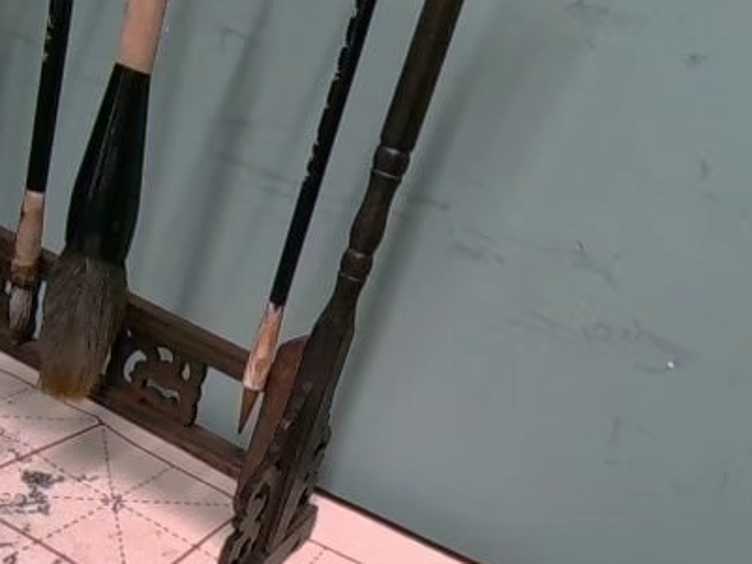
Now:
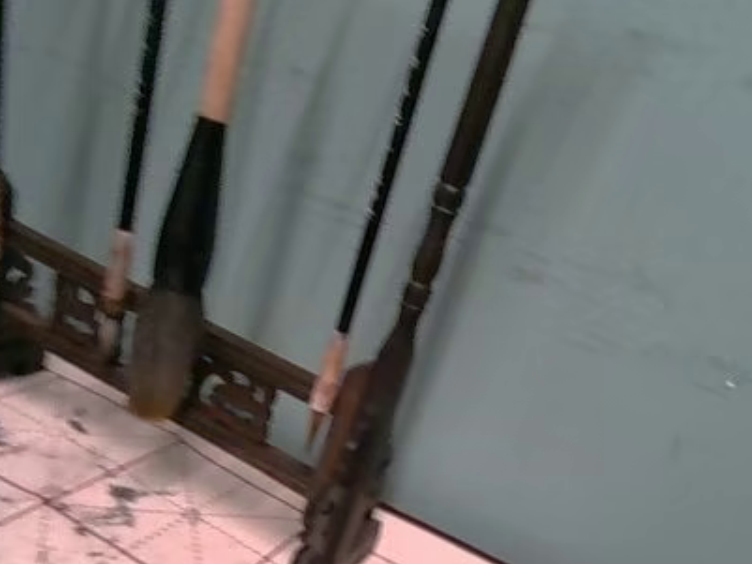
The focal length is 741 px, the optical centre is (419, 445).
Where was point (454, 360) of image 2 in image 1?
[392, 339]
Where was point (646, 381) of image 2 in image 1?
[587, 361]
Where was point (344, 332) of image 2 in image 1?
[278, 304]
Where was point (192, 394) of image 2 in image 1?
[112, 371]
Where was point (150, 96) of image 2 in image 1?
[63, 47]
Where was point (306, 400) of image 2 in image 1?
[238, 376]
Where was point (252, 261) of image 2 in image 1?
[177, 232]
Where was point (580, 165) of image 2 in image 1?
[522, 139]
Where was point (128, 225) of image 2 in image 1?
[39, 186]
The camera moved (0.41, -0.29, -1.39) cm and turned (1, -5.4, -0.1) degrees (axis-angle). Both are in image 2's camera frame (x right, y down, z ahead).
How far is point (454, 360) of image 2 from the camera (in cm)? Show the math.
Match in image 1: (392, 339)
Lens distortion: small
Without the rotation = (392, 339) rotated by (-1, 5.4, 0.1) degrees = (462, 352)
Parallax in x = 462 − 454 = 8 px, too small to triangulate
Estimated depth ≈ 42.7 cm
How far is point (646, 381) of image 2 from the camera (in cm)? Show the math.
Match in image 1: (587, 361)
Lens distortion: small
Without the rotation = (587, 361) rotated by (-1, 5.4, 0.1) degrees = (662, 372)
Parallax in x = 662 − 646 = 16 px
Pixels from centre = 662 − 419 = 243 px
Depth = (focal length × move right − pixels from centre × move ahead) / parallax = (741 × 0.41 − 243 × (-1.39)) / 16 = (303.81 − (-337.77)) / 16 = 641.58 / 16 = 40.1 cm
